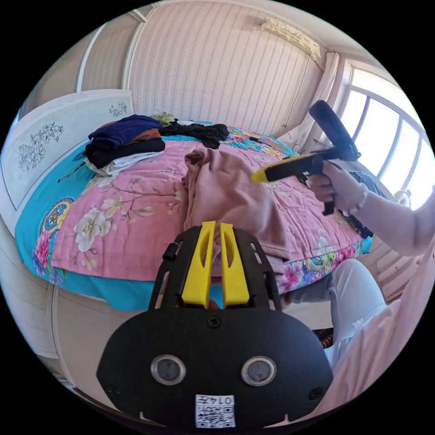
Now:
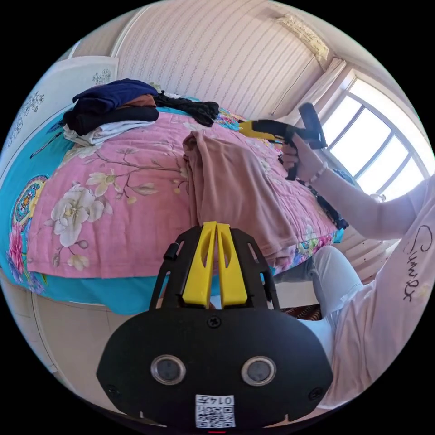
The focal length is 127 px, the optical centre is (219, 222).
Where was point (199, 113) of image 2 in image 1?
[206, 137]
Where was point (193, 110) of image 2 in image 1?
[202, 135]
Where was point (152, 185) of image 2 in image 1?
[150, 208]
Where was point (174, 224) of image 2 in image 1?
[162, 240]
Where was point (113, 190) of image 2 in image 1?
[119, 213]
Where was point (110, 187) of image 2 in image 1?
[117, 211]
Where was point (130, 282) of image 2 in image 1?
[123, 283]
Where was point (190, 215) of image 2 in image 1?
[176, 232]
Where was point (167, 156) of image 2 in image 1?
[167, 182]
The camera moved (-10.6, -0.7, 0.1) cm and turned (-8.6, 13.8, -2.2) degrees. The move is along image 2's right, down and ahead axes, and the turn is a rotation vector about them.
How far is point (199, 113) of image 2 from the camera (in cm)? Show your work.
Same point in image 1: (206, 137)
Lens distortion: too large to triangulate
Depth by eye ≈ 62.3 cm
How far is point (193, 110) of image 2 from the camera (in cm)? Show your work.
Same point in image 1: (202, 135)
Lens distortion: too large to triangulate
Depth by eye ≈ 64.1 cm
